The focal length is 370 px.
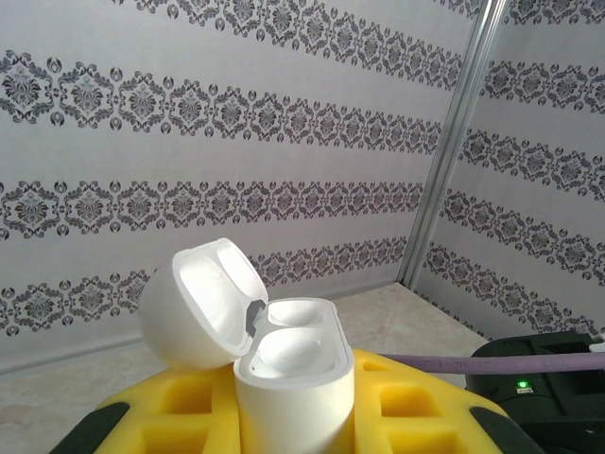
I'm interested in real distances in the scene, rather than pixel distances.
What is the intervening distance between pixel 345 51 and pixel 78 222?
1.520 ft

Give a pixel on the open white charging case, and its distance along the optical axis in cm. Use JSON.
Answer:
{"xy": [285, 331], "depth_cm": 7.9}

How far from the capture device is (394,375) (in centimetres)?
7.4

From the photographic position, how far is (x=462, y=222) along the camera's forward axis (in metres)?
0.816

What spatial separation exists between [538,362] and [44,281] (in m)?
0.522

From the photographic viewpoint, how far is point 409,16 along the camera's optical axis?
636 mm

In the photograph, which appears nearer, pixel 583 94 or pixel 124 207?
pixel 124 207

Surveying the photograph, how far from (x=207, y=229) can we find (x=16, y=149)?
0.840ft

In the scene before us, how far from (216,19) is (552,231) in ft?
2.182

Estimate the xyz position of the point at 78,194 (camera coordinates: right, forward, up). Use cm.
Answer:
(-26.5, 45.0, 4.4)

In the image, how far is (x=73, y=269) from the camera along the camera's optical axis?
0.480 metres

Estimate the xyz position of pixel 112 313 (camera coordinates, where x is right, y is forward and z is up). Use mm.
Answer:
(-266, 533, -120)

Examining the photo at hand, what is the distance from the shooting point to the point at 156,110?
46.3 cm

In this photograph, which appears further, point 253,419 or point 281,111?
point 281,111

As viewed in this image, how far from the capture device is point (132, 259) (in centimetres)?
52.1

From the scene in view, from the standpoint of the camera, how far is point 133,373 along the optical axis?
49.1cm

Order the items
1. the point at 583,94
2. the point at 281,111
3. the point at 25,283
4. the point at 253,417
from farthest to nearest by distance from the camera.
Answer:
the point at 583,94, the point at 281,111, the point at 25,283, the point at 253,417

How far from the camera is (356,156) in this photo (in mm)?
695
